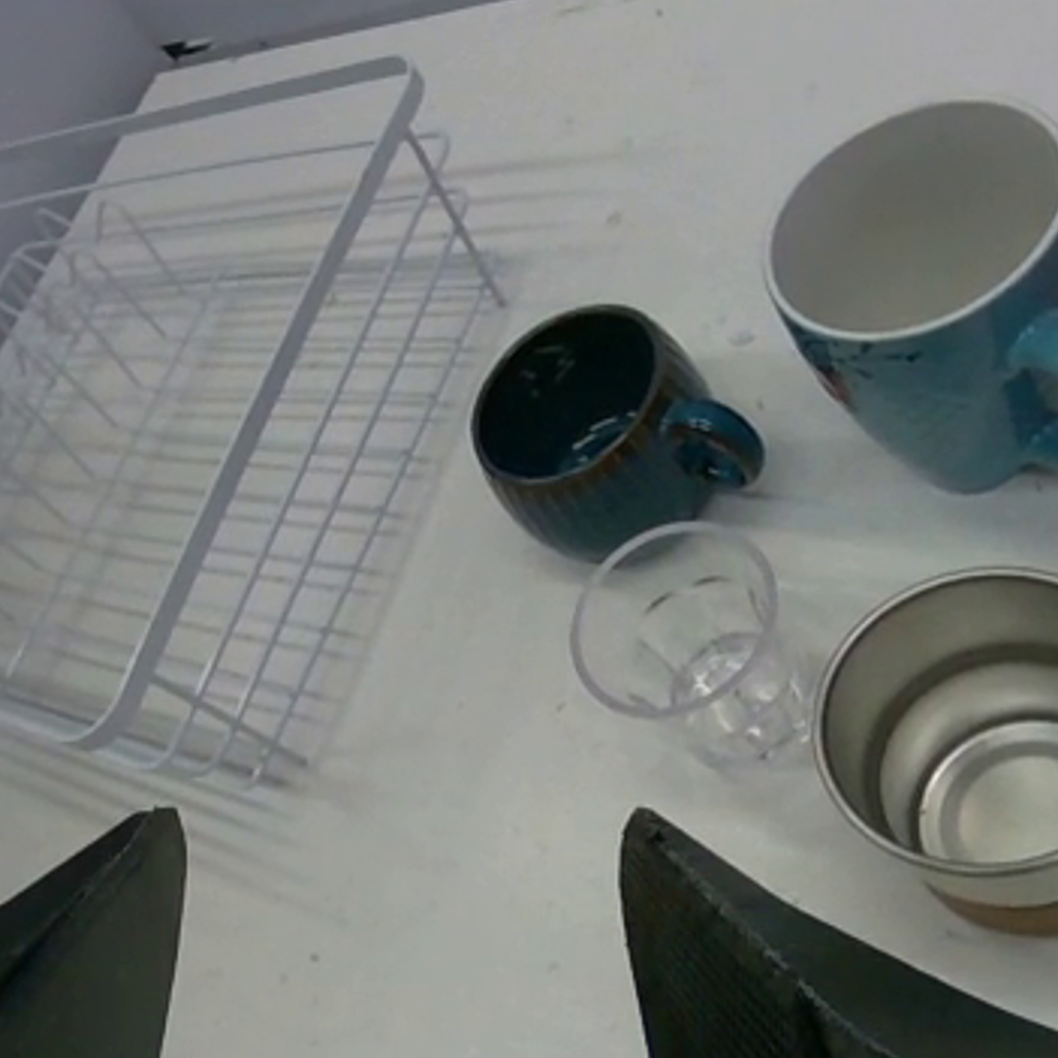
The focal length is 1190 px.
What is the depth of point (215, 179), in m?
0.739
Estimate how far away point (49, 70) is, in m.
0.834
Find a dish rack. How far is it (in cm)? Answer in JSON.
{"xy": [137, 375], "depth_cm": 69.2}
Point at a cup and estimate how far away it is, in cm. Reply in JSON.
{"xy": [929, 248], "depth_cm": 34.8}
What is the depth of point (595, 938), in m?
0.392
